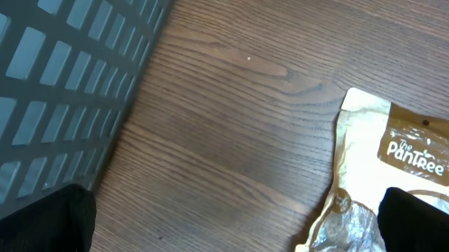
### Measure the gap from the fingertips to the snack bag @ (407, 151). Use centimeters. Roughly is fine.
25

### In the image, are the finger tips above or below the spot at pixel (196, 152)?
below

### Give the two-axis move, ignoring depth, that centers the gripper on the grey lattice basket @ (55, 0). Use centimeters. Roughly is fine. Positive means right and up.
[-9, 5]

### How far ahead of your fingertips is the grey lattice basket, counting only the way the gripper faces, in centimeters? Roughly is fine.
9

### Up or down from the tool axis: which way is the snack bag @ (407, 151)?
down

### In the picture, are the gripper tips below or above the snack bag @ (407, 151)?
below

